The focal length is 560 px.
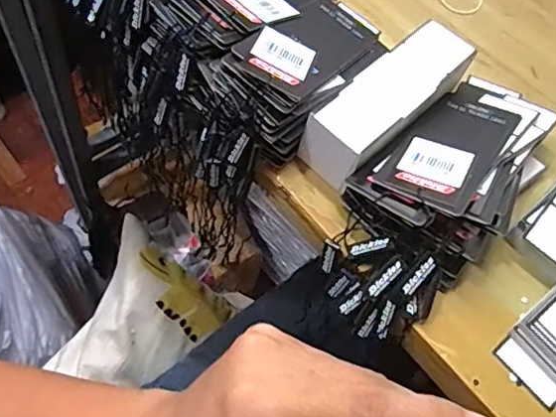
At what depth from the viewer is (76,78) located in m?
0.742

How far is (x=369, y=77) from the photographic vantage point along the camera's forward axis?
1.089 ft

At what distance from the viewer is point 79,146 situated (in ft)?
2.773

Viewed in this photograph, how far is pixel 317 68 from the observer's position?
0.330m

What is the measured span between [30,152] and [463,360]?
1.225 m

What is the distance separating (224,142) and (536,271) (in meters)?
0.195

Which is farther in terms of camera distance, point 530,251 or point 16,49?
point 16,49

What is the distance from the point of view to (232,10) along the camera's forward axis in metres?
0.336

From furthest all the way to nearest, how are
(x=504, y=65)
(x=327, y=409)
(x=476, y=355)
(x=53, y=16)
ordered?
(x=53, y=16), (x=504, y=65), (x=476, y=355), (x=327, y=409)

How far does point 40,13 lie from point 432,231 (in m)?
0.535

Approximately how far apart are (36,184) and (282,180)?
1.103 m

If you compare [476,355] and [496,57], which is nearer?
[476,355]

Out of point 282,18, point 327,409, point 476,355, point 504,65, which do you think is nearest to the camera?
point 327,409

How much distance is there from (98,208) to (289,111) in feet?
2.355

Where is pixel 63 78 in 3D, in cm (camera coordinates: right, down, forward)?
(-28.8, -17.4, 72.5)

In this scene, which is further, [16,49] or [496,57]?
[16,49]

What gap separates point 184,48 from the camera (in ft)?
1.080

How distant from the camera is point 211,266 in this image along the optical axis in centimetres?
102.8

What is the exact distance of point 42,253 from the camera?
3.231 feet

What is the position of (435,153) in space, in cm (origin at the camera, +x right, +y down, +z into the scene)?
(8.9, -3.2, 32.3)

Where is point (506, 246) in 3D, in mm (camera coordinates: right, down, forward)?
(135, 21, 341)

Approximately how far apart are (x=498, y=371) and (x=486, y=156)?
0.116m

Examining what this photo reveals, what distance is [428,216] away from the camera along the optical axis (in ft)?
0.960
